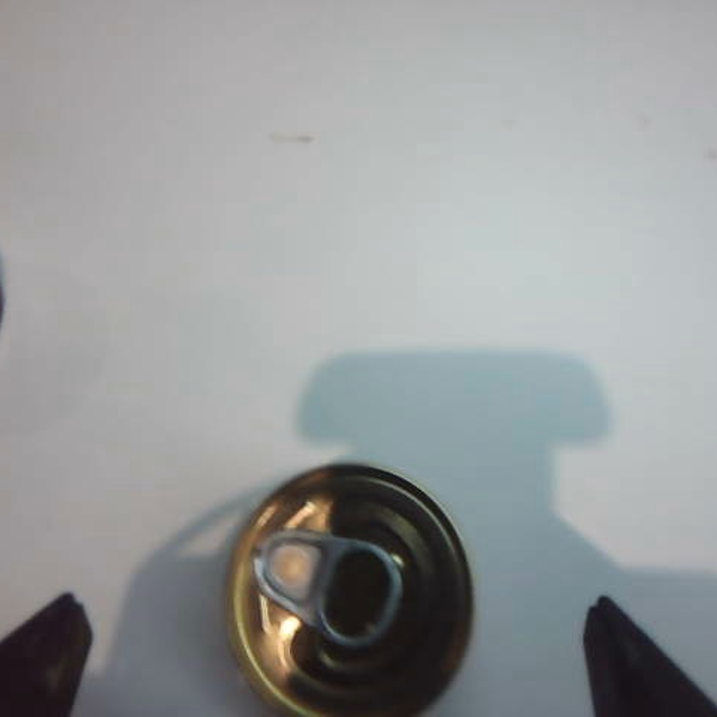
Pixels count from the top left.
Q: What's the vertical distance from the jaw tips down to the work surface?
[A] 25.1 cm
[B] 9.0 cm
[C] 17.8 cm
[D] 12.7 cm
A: B
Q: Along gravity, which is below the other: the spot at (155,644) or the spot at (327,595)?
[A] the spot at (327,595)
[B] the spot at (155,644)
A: B
